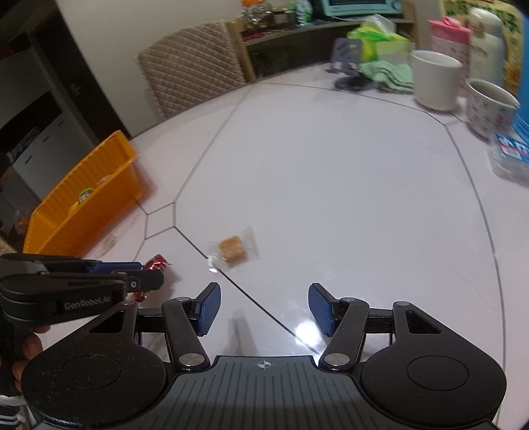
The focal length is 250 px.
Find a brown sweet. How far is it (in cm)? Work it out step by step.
Pixel: (232, 248)
Opposite edges: (227, 239), (236, 262)
Span in pixels = √((236 - 227)² + (262 - 239)²) = 25 px
True span ≈ 2.3 cm
Depth = focal length · true span / span in pixels = 250 · 2.3 / 25 = 23.0 cm
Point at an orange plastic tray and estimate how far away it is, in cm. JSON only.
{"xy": [58, 230], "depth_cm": 25.8}
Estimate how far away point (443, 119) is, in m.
0.278
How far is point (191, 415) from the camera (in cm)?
3.8
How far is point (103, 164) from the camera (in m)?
0.422
